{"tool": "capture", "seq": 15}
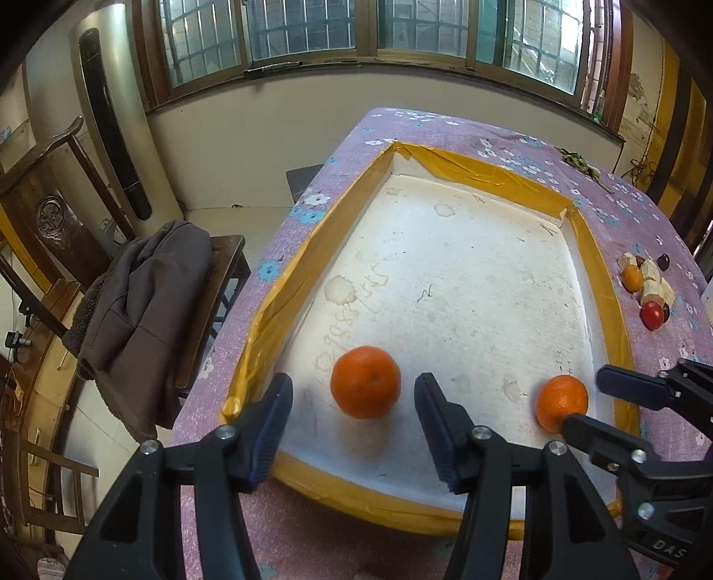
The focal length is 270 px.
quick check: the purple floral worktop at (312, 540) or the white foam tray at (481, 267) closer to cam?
purple floral worktop
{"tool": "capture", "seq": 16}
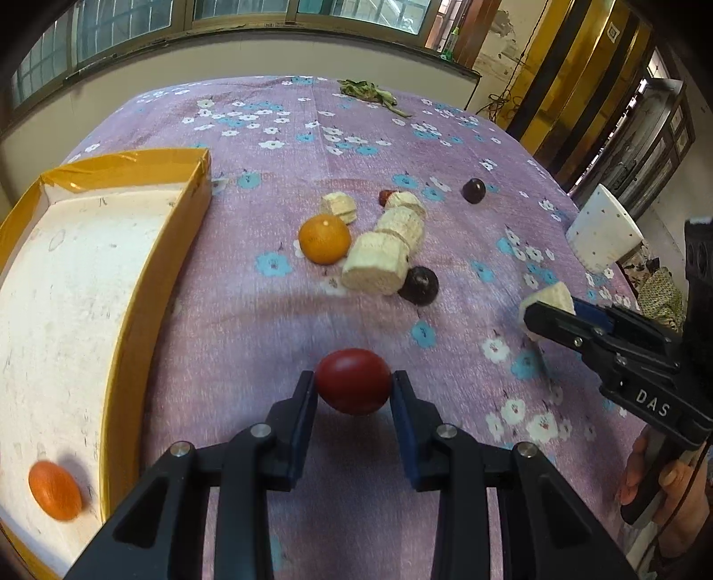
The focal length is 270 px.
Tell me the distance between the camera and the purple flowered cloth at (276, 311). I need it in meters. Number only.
0.151
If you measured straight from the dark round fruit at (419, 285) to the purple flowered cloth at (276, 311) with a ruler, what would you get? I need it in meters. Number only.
0.086
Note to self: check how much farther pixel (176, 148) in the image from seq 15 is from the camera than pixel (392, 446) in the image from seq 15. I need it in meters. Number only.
1.118
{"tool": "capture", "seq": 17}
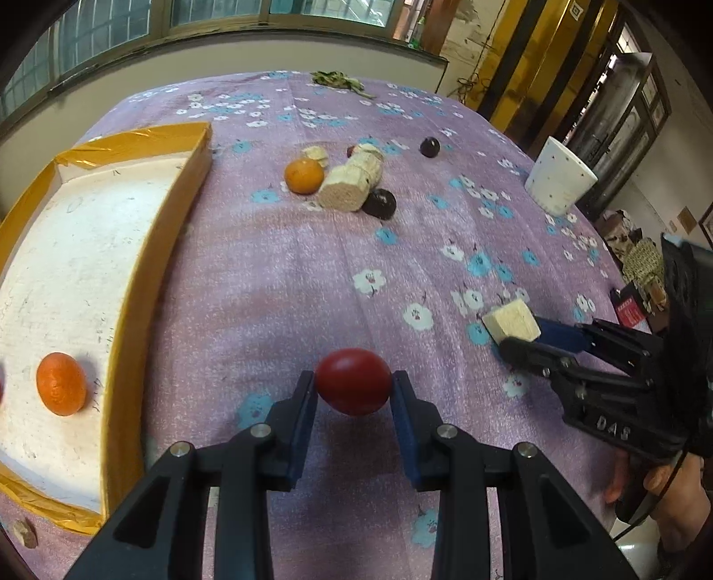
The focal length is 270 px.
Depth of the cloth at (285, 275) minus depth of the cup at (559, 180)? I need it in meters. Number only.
-0.113
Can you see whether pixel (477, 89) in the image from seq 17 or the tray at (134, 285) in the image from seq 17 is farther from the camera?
pixel (477, 89) in the image from seq 17
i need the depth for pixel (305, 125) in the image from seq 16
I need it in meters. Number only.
0.281
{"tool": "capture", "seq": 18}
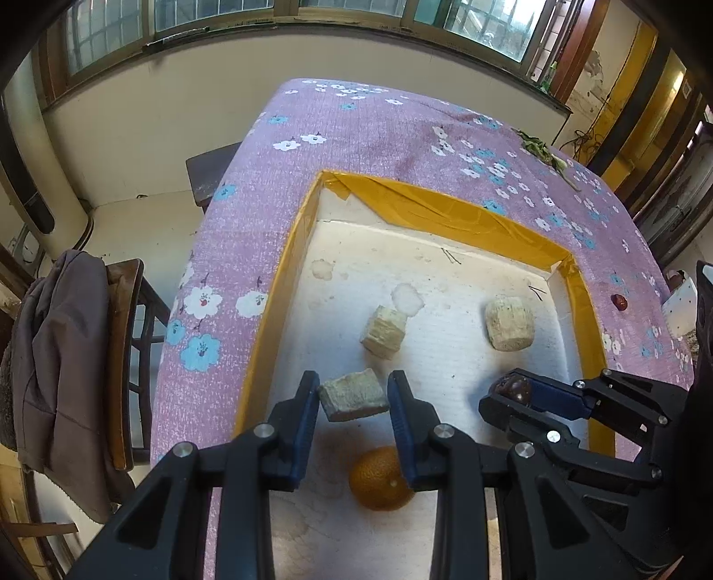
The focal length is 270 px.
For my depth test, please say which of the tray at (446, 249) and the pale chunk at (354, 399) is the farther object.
tray
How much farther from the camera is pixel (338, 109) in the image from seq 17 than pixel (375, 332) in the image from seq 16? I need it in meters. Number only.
0.183
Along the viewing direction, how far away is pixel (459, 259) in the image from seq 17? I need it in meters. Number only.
0.209
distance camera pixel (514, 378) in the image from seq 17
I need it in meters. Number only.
0.161
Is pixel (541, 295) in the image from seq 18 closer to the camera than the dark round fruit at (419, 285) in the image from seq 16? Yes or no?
no
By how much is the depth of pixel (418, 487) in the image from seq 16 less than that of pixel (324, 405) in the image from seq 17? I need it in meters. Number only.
0.066
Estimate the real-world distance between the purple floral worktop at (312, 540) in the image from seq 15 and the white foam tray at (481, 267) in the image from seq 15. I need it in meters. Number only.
0.220
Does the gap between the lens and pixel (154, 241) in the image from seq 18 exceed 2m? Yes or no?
no
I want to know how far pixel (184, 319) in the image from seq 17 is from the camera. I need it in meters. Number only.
0.137
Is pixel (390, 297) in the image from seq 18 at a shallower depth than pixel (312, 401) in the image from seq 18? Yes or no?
no
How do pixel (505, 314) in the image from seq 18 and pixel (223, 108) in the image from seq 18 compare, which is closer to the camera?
pixel (505, 314) in the image from seq 18
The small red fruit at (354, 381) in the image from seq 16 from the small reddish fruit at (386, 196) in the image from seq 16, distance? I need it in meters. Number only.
0.161
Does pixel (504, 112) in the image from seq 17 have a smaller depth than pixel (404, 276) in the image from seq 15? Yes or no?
no
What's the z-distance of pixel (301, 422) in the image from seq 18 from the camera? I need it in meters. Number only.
0.083
